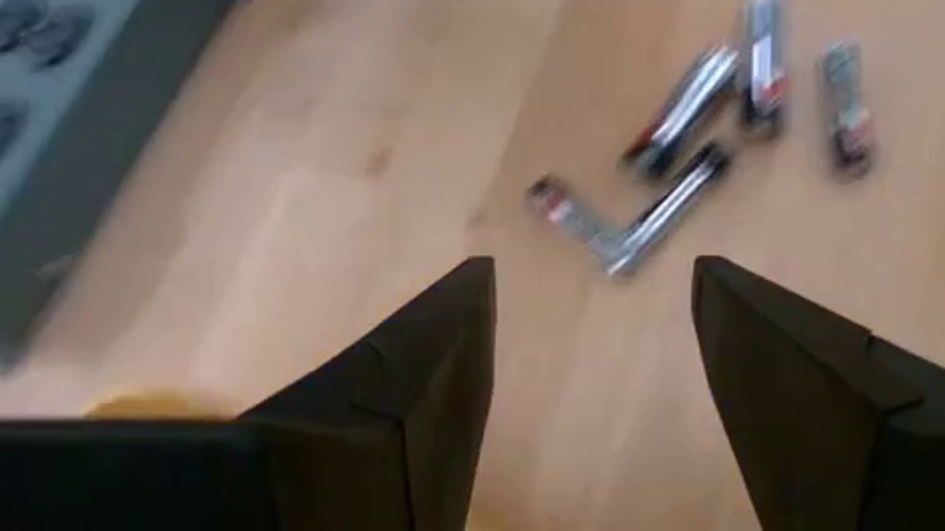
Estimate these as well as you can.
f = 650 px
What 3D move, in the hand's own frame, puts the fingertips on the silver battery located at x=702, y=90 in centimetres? right 4.1 cm, up 1.0 cm, forward 11.4 cm
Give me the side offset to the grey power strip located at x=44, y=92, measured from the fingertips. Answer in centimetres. left 22.4 cm
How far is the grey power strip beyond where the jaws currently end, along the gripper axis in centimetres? 17.2 cm
